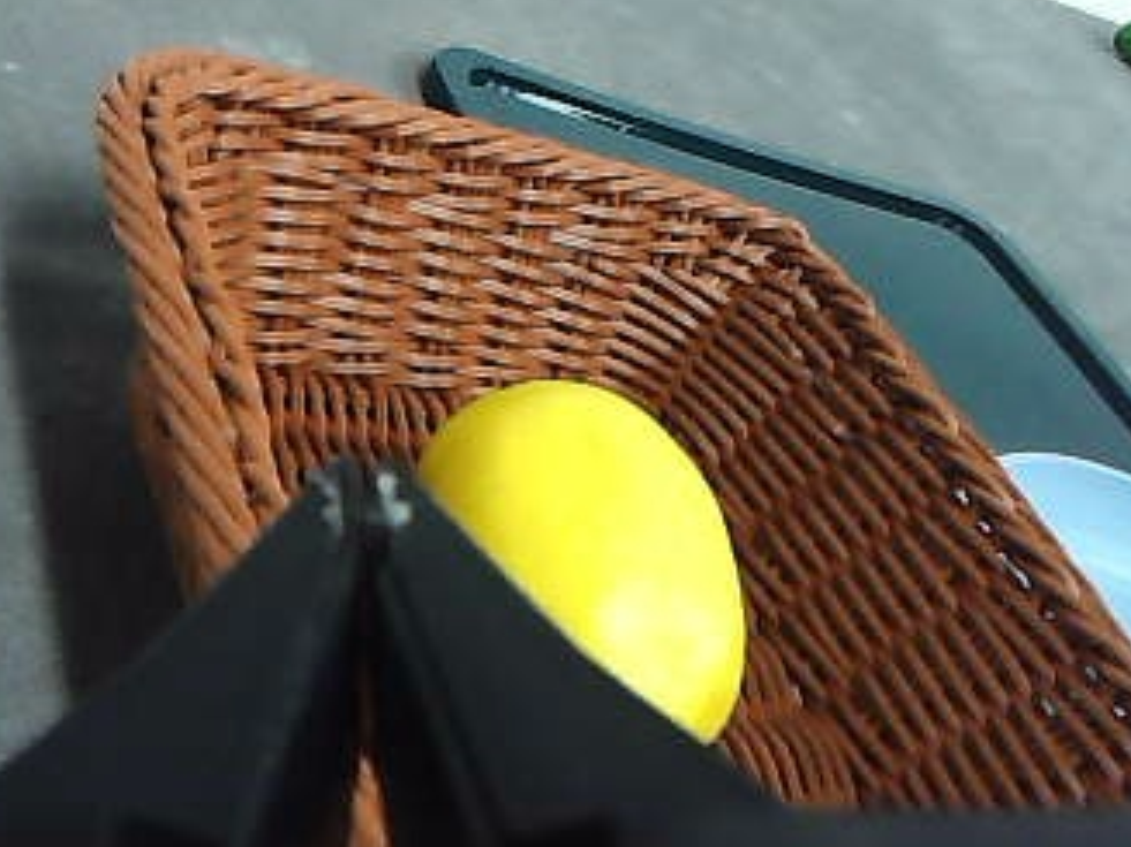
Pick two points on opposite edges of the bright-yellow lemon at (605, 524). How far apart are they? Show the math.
True size: about 6.3 cm
Edges: (484, 398), (746, 669)
Size in pixels = sqrt((746 - 484)^2 + (669 - 398)^2) = 377 px
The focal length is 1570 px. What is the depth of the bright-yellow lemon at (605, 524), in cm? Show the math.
Depth = focal length * true size / size in pixels = 1570 * 6.3 / 377 = 26.2 cm
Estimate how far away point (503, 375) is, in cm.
36.5
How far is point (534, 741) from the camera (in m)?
0.085
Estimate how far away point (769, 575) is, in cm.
34.7
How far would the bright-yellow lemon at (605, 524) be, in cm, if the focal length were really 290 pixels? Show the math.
Depth = focal length * true size / size in pixels = 290 * 6.3 / 377 = 4.8 cm
